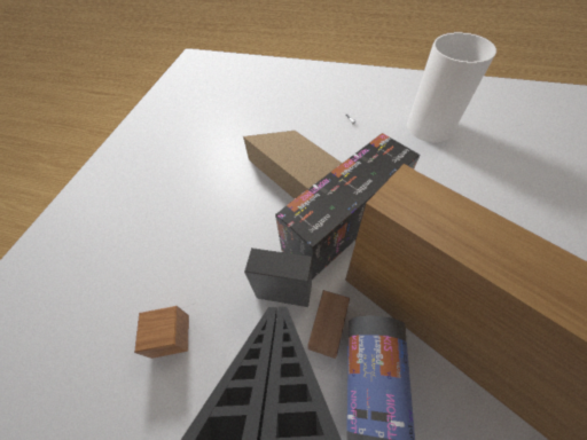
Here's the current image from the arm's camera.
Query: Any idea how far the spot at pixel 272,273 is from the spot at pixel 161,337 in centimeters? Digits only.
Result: 11.2
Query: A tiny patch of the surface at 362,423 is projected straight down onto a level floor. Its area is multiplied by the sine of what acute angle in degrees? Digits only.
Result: 50
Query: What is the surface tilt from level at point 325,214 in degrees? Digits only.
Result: 0
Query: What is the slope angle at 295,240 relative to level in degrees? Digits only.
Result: 89
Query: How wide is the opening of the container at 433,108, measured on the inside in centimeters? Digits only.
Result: 6.4
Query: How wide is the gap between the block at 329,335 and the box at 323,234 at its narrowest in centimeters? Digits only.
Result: 2.1
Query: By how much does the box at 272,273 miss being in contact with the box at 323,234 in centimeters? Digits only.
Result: 0.6
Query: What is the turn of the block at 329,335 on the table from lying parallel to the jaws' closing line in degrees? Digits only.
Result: 69
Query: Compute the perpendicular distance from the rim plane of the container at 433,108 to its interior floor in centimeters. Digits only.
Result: 10.6
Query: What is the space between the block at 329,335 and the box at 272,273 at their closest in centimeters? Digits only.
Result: 1.0
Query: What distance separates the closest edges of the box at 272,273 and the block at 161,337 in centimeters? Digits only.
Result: 6.9
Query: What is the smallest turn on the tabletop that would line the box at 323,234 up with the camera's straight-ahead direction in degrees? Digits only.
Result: 51
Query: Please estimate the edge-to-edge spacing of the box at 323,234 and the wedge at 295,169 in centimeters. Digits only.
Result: 1.1
